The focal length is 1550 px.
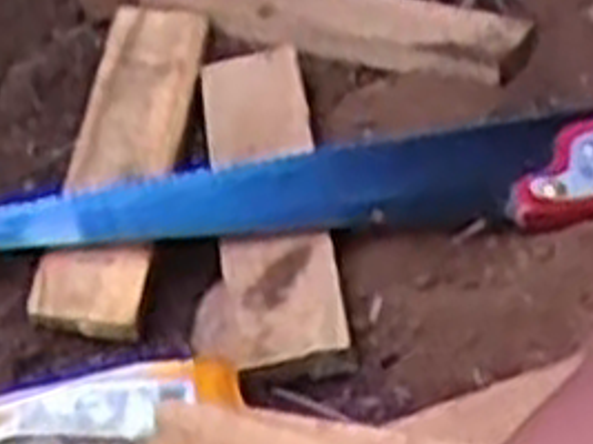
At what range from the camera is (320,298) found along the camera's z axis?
2.675ft

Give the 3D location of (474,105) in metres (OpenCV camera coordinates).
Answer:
(0.102, -0.067, 0.911)

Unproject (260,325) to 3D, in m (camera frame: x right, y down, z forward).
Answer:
(-0.019, 0.054, 0.816)

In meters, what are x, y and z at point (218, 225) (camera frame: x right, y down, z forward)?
(-0.043, 0.002, 0.868)

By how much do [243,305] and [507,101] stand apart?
0.671 feet

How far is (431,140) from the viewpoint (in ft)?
2.927

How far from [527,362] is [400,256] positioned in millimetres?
97

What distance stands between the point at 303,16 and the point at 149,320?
9.13 inches

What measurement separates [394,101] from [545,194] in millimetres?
130

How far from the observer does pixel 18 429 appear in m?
0.764

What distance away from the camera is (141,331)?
0.853 meters

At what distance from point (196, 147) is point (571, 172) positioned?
222mm

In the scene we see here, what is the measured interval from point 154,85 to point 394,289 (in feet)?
0.711

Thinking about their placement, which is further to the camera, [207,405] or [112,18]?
[112,18]

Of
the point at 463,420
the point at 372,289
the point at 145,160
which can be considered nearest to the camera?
the point at 463,420

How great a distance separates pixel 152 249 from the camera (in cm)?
86.4

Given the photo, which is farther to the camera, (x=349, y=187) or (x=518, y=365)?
(x=349, y=187)

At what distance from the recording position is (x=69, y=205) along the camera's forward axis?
88.1cm

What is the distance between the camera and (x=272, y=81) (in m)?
0.928

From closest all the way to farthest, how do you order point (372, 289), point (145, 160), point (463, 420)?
point (463, 420) → point (372, 289) → point (145, 160)

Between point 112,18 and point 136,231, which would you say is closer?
point 136,231

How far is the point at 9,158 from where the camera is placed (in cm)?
98.8

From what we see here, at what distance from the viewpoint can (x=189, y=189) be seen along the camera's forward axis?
87.8 cm
